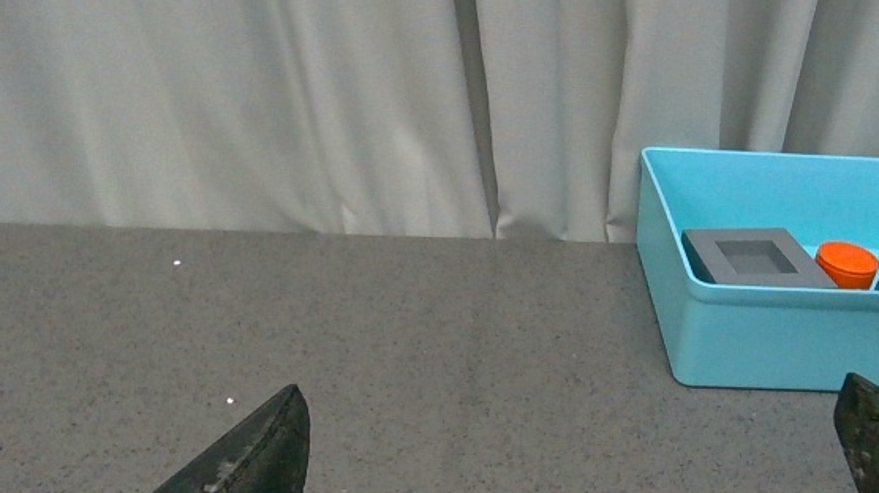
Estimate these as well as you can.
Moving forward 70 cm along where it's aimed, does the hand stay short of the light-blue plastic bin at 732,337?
No.
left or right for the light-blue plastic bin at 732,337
Right.
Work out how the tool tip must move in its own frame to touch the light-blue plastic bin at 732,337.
Right by 15.4 cm; down by 19.2 cm; forward by 29.4 cm.
